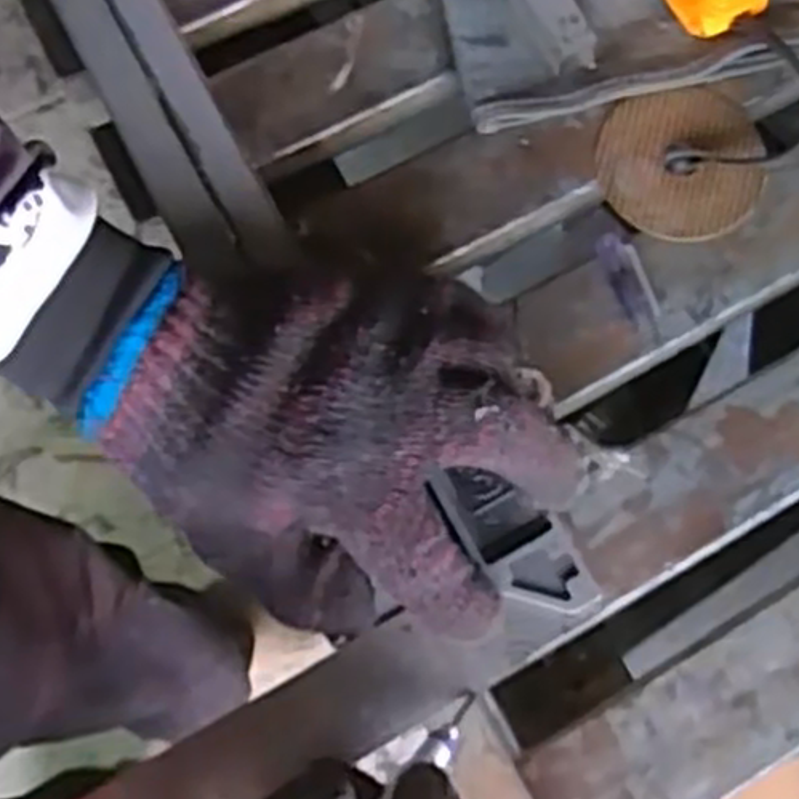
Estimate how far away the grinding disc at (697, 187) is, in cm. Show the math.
Edges: (595, 166), (766, 167)
Real size ≈ 7.4 cm
Apparent size = √((766 - 595)² + (167 - 166)²) = 171 px
Focal length ≈ 1090 px
Distance = focal length · real size / apparent size = 1090 · 7.4 / 171 = 47.2 cm
